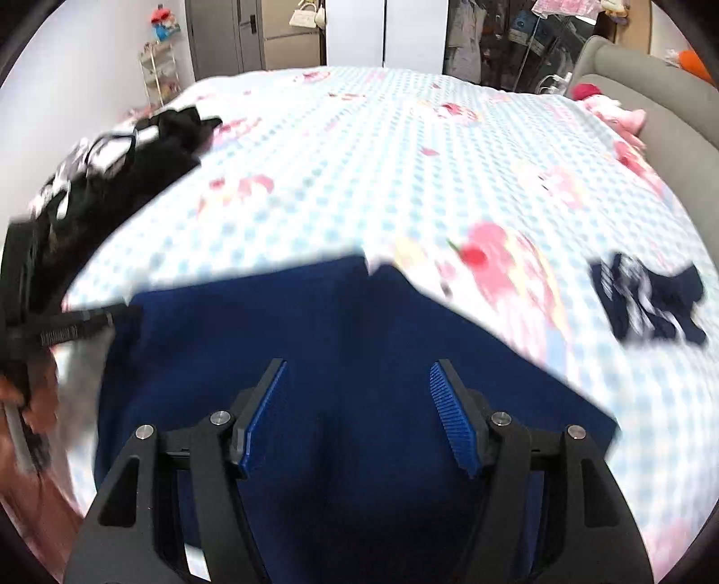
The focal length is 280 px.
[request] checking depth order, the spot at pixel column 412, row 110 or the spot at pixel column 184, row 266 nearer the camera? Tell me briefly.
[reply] Looks like the spot at pixel column 184, row 266.
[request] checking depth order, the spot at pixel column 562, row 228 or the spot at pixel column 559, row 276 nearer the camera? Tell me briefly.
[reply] Looks like the spot at pixel column 559, row 276.
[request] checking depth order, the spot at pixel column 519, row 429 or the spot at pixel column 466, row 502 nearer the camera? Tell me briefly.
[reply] Looks like the spot at pixel column 519, row 429.
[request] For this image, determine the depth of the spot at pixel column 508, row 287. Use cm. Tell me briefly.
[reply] Close to 23.6 cm.
